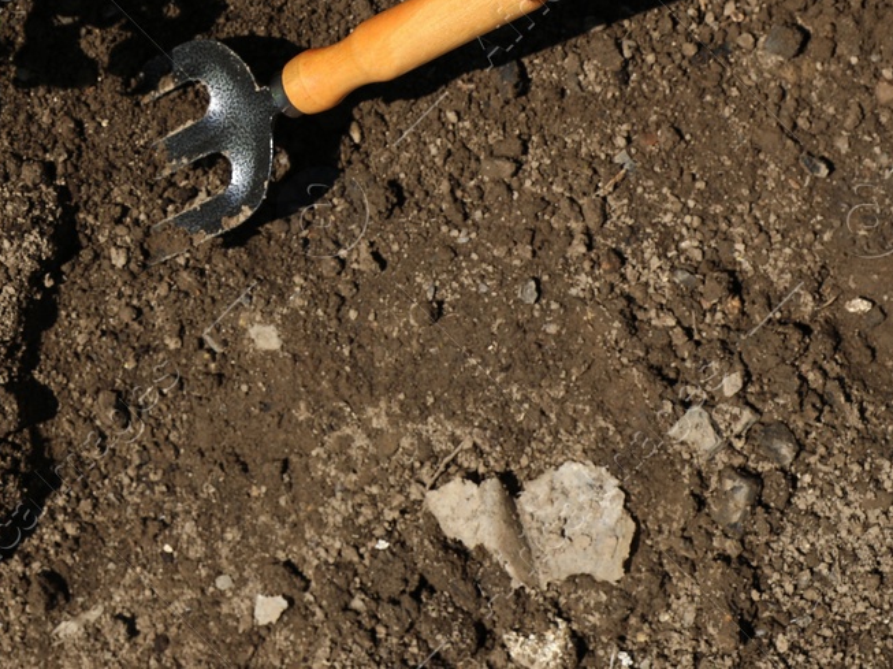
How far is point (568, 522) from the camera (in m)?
1.519
